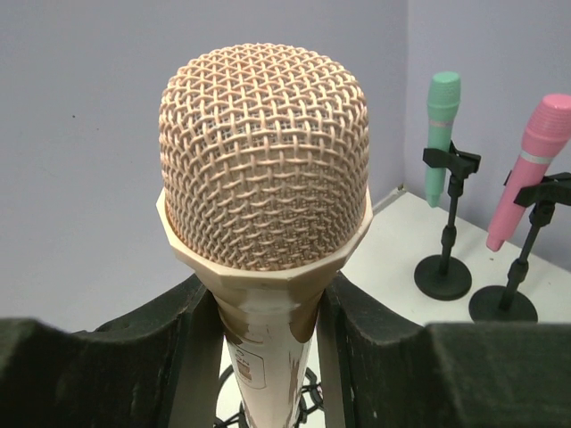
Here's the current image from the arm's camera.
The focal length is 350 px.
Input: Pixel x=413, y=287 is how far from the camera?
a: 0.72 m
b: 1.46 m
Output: a
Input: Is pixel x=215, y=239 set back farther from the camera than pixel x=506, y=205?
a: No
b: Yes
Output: a
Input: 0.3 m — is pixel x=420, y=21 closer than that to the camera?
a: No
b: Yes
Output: a
